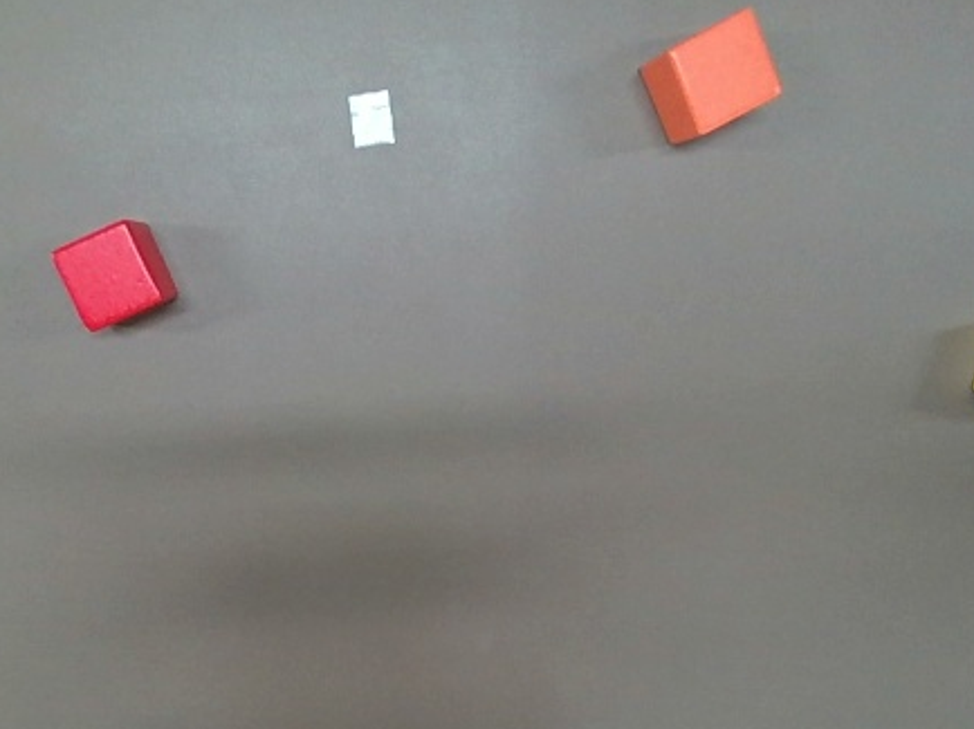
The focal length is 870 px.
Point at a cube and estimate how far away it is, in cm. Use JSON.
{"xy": [714, 77], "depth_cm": 47.4}
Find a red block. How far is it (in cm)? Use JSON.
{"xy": [115, 277], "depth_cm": 49.3}
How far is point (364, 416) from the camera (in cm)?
56.3
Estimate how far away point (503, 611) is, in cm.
59.7
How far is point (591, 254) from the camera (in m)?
0.539
